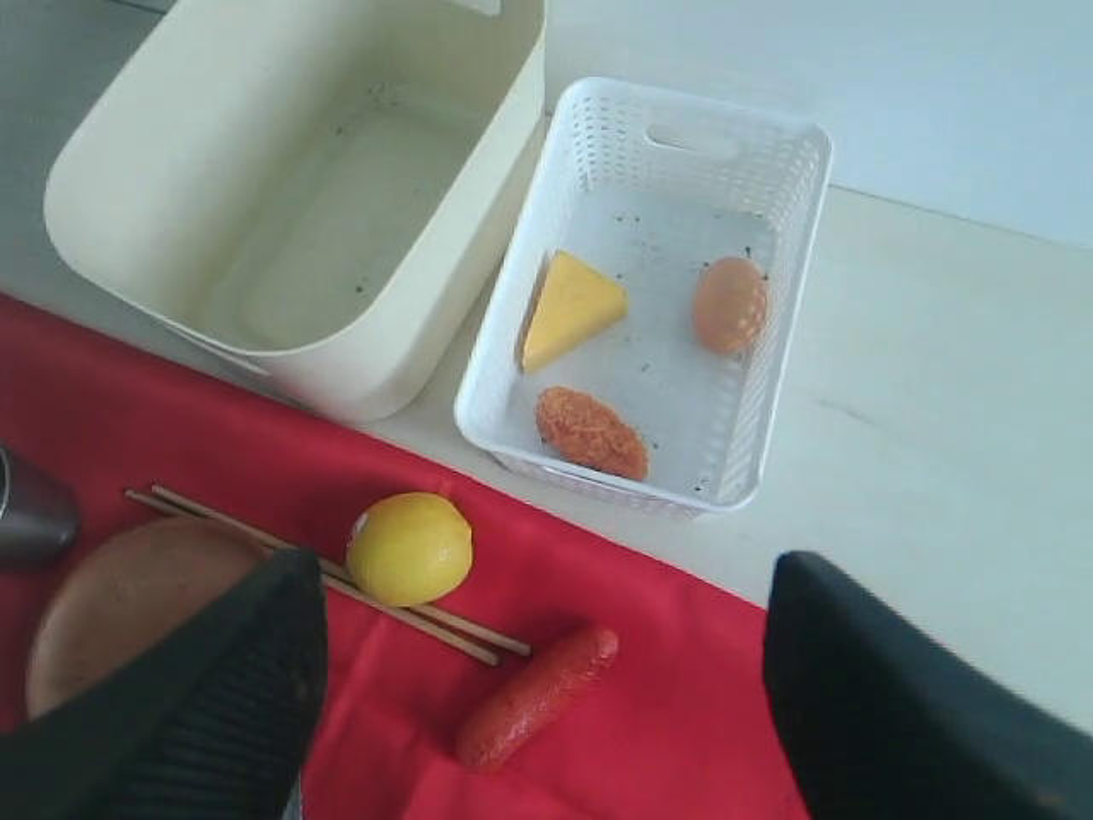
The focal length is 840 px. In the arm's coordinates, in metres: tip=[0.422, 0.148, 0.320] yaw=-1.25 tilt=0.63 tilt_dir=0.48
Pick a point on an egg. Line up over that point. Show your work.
Egg: at (730, 294)
Going straight down, the gripper lands at: (603, 610)
Gap right in the picture: about 0.072 m
Gap up in the picture: about 0.168 m
Picture right, in the arm's axes = (cos(yaw), sin(yaw)) = (cos(-1.25), sin(-1.25)) = (0.315, -0.949)
Picture up, in the arm's axes = (-sin(yaw), cos(yaw)) = (0.949, 0.315)
Move = gap right * picture right + gap up * picture up = 0.072 * (0.315, -0.949) + 0.168 * (0.949, 0.315) = (0.182, -0.015) m
Goal = tip + move = (0.422, 0.148) + (0.182, -0.015) = (0.604, 0.133) m
Distance to move = sqrt(0.182^2 + (-0.015)^2) = 0.183 m
Lined up already (within 0.02 m)? 0.183 >= 0.02, so no
